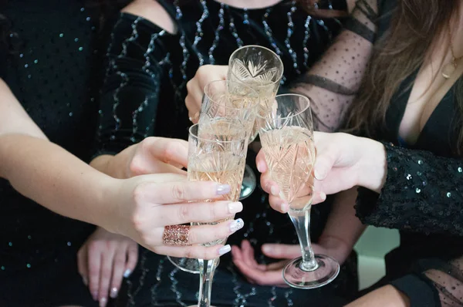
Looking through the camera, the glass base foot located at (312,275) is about 939 mm away.
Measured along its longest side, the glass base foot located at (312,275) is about 59 mm.
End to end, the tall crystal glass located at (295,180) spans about 187 mm.
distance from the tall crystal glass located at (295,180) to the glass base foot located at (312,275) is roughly 128 mm
